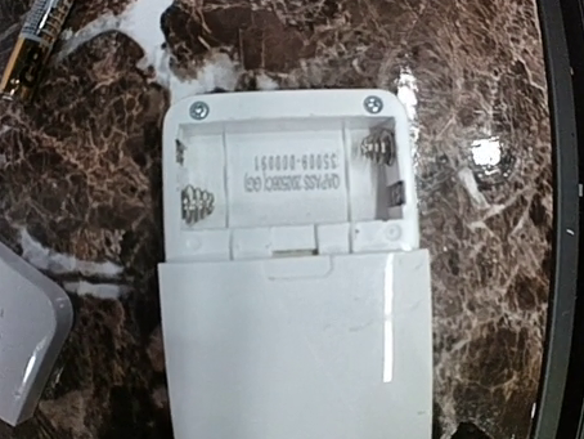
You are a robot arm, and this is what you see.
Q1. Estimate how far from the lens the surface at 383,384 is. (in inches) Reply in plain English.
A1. Along the camera's viewing axis, the surface at 383,384 is 3.2 inches out.

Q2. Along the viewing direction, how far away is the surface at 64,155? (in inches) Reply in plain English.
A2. The surface at 64,155 appears at a camera distance of 3.9 inches.

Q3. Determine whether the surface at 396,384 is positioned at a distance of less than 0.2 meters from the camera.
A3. Yep.

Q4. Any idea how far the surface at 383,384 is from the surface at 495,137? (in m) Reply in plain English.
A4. The surface at 383,384 and the surface at 495,137 sit about 0.069 meters from each other.

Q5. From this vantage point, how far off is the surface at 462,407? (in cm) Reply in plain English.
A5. The surface at 462,407 appears at a camera distance of 10.1 centimeters.

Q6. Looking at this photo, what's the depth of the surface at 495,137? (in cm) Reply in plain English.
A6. Along the camera's viewing axis, the surface at 495,137 is 10.6 centimeters out.

